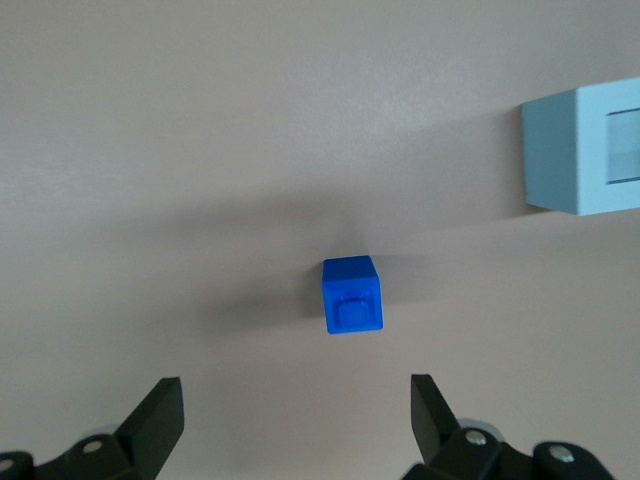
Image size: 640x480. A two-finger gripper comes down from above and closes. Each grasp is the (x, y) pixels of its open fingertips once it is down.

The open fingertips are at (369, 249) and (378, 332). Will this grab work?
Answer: Yes

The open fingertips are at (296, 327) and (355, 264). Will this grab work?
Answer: No

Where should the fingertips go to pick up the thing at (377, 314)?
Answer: [[312, 298], [390, 290]]

